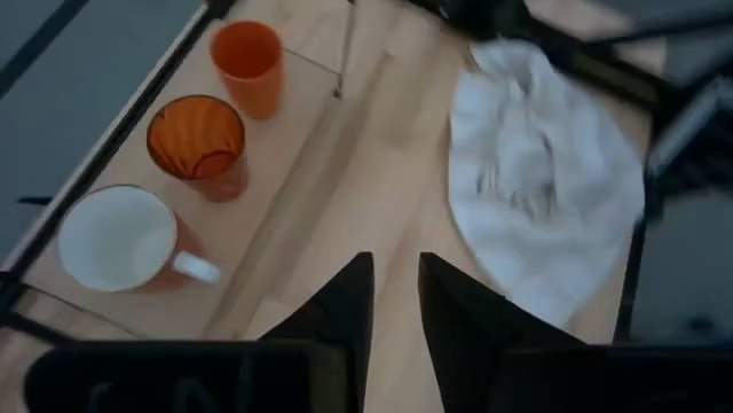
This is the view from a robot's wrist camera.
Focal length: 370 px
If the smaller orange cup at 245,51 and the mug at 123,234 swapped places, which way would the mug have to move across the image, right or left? right
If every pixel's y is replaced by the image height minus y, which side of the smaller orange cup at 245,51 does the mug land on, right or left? left
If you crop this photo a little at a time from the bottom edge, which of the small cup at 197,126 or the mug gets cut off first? the mug
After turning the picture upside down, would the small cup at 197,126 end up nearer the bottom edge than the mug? yes
